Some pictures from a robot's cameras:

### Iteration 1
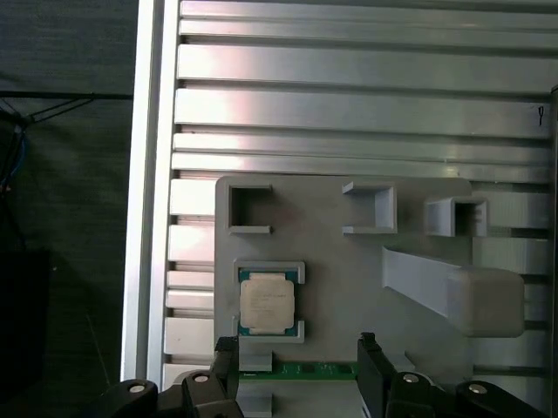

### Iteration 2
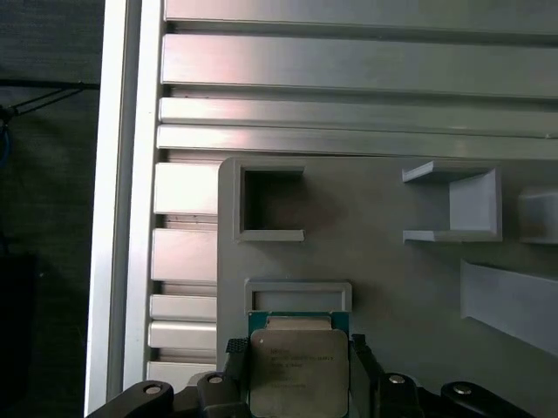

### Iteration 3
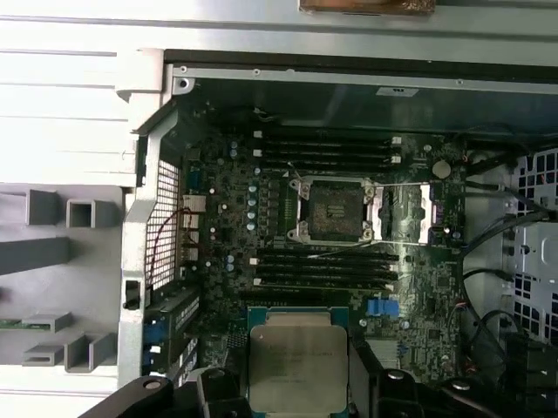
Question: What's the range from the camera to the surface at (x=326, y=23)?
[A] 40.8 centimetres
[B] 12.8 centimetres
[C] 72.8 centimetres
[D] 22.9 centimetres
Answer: A

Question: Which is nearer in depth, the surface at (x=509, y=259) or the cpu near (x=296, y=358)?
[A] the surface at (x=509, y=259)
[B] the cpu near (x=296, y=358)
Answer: B

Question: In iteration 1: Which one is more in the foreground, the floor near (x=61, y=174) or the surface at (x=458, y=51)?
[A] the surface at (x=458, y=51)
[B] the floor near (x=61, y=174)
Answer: A

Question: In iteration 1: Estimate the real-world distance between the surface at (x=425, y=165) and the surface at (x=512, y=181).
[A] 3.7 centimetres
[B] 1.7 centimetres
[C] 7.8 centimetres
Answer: C

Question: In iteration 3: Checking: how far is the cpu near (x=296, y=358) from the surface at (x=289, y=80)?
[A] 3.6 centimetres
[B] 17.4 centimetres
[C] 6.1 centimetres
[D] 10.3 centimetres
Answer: B

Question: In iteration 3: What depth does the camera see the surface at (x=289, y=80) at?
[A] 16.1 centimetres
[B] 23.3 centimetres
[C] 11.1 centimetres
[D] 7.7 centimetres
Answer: B

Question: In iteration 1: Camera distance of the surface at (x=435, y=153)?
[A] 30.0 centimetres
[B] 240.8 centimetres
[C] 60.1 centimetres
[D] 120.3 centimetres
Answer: A

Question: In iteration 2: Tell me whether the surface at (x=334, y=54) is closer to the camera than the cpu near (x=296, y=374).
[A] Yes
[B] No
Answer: B

